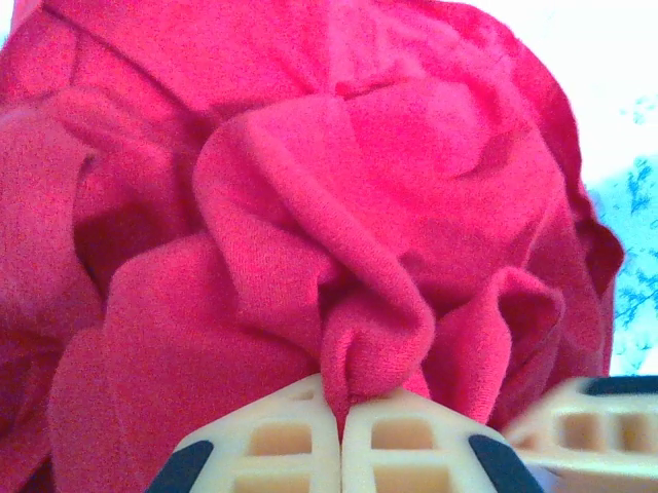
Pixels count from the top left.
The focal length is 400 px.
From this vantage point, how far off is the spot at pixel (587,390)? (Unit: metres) 0.117 m
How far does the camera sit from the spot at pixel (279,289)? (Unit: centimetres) 9.9 cm
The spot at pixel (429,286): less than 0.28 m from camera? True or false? true
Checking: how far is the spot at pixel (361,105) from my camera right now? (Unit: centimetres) 19.7 cm
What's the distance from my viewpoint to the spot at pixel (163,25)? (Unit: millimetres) 198 mm
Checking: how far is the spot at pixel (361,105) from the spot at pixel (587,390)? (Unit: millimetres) 151 mm
